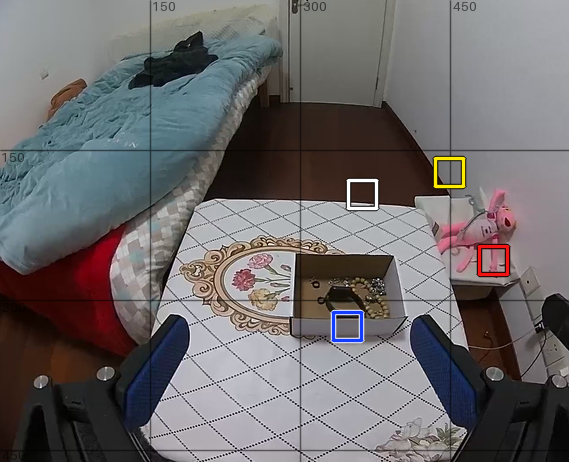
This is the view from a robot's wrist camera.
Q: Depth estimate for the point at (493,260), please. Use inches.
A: 29.3
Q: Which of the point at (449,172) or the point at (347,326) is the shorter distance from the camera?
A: point at (347,326)
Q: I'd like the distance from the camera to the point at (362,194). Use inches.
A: 52.9
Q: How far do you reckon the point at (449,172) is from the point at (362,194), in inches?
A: 19.8
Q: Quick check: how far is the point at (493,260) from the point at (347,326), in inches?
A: 29.3
